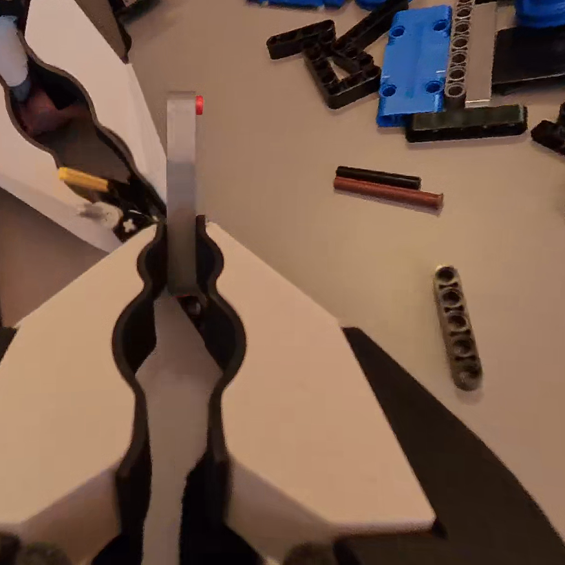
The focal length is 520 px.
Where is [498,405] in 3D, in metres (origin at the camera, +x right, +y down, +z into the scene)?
(0.060, 0.036, 0.170)

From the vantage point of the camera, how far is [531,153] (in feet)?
0.665

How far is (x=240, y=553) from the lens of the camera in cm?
16.4

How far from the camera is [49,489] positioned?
0.062 meters

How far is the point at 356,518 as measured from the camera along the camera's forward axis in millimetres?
67

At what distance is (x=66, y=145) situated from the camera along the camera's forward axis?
0.267 metres

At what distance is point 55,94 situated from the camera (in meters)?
0.216

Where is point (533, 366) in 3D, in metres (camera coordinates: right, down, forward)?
(0.070, 0.025, 0.173)

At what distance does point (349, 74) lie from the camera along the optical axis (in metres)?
0.238

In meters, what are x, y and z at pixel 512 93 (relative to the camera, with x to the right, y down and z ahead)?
(0.081, -0.070, 0.215)

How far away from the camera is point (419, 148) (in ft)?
0.702

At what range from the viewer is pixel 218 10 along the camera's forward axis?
11.08 inches
